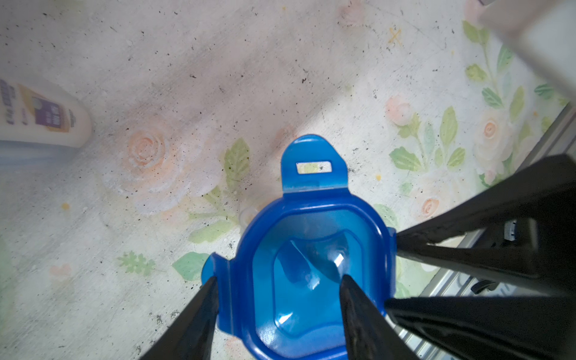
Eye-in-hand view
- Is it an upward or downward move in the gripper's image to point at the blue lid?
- Up
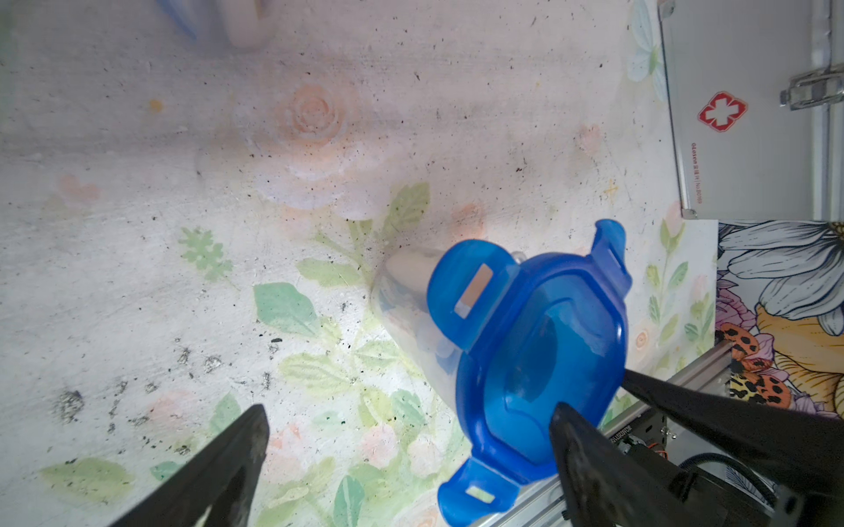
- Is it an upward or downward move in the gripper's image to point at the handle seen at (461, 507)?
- Down
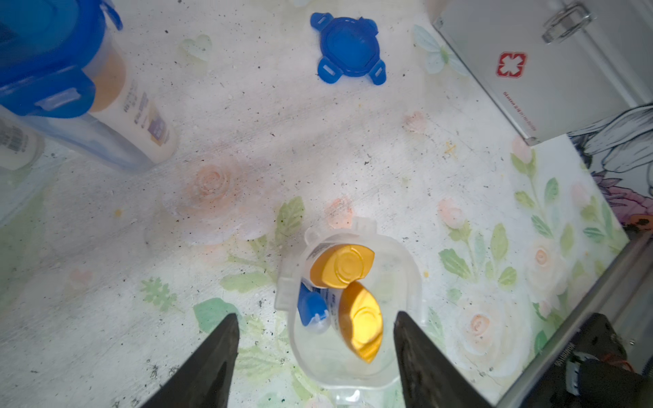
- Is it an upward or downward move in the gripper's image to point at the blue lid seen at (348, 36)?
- Up
